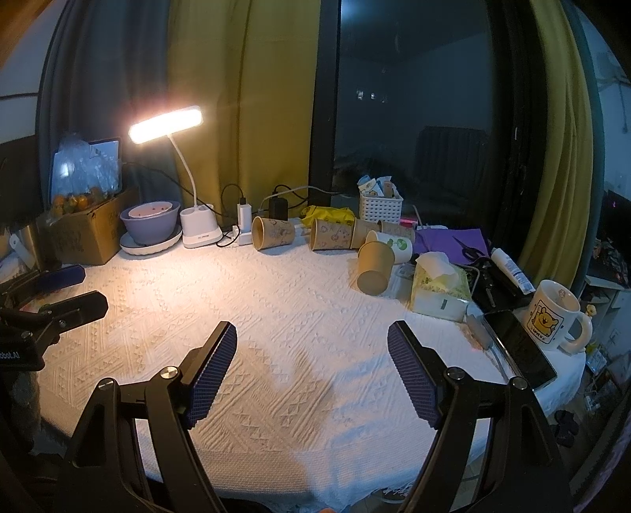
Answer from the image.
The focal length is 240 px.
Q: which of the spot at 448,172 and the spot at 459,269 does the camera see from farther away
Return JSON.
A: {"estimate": "spot at 448,172"}
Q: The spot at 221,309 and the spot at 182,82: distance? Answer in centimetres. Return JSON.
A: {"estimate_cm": 50.6}
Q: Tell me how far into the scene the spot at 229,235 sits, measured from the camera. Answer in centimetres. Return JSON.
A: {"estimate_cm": 58.8}
